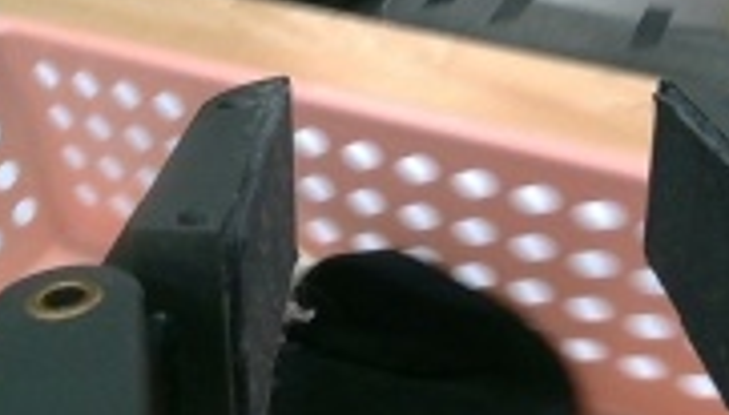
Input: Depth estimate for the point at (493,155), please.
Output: 20.2 cm
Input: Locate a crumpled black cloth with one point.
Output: (420,388)
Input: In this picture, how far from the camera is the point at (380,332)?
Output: 25.6 cm
